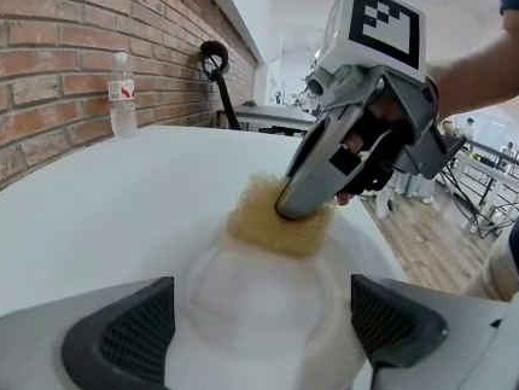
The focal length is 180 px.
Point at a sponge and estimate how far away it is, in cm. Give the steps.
Position in the image: (255, 222)
Endpoints: (238, 200), (325, 232)
Apparent span = sqrt((325 - 238)^2 + (232 - 200)^2) = 93 px
Real span: about 8.3 cm
Distance = focal length * real span / apparent span = 180 * 8.3 / 93 = 16.1 cm
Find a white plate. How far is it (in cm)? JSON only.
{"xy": [264, 347], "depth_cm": 8.2}
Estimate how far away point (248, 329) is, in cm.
9.1
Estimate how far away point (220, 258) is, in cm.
13.6
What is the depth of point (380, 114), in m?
0.116
